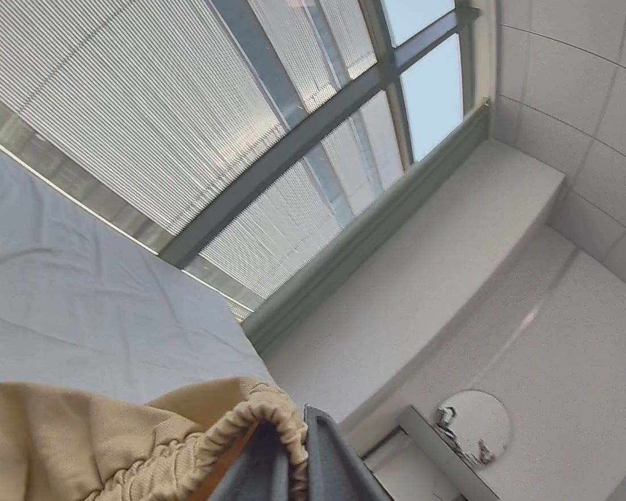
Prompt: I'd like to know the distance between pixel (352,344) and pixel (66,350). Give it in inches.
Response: They're about 72.5in apart.

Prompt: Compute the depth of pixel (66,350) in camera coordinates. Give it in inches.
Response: Somewhere near 17.2in.

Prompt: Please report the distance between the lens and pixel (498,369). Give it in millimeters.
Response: Approximately 2268mm.

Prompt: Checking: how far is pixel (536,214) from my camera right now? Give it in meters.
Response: Close to 2.033m.

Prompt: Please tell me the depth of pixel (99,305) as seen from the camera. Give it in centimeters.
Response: Around 63.4cm.

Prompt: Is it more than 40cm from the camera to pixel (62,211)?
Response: yep

